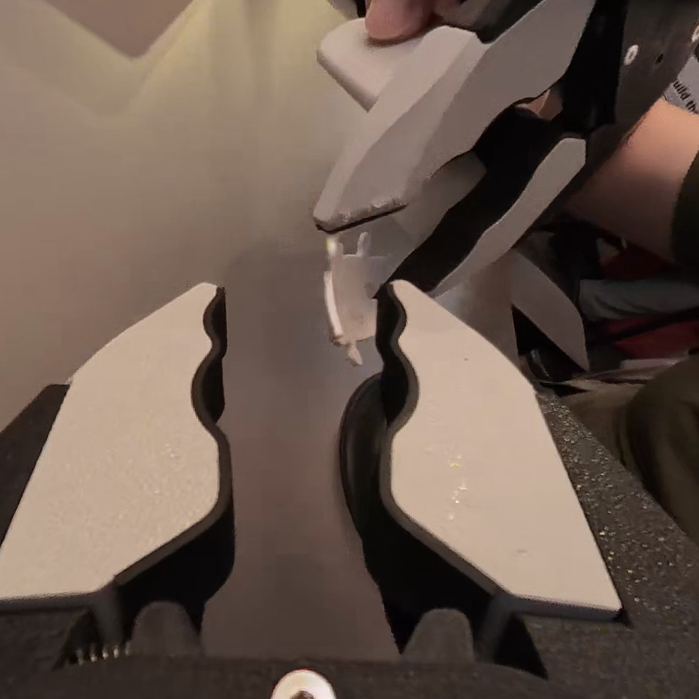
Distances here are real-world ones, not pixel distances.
the spot at pixel (491, 391) to the spot at pixel (109, 588) dist ... 6.5 cm
which nearer the spot at pixel (491, 391) vs the spot at pixel (482, 620) ... the spot at pixel (482, 620)
viewer distance to the spot at pixel (201, 672) ... 5.2 cm
the spot at pixel (218, 32) depth estimate ... 24.6 cm
the spot at pixel (109, 588) z distance from camera ... 6.2 cm
depth to the spot at pixel (70, 500) ... 7.1 cm
